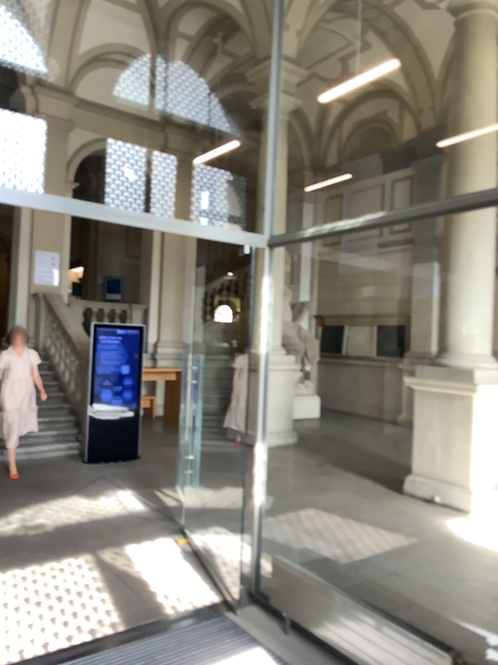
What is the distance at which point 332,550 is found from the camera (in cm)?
429

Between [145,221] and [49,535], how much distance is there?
2.72m

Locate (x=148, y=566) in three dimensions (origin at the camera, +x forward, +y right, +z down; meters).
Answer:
(3.83, -0.71, 1.70)

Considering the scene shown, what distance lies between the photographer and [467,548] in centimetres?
441

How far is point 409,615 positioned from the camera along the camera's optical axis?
11.0 feet

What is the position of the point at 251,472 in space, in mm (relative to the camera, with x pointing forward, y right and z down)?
(3568, 24, 970)

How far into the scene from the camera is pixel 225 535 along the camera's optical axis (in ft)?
14.8

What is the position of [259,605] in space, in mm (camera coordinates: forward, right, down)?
(3393, 71, 1751)

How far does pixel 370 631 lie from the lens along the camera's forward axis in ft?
8.27

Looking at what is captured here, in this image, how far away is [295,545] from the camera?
4.39 meters

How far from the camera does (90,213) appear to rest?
289 centimetres

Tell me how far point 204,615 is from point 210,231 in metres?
2.33

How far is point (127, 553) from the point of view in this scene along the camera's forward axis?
4031mm

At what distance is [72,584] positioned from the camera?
351 centimetres
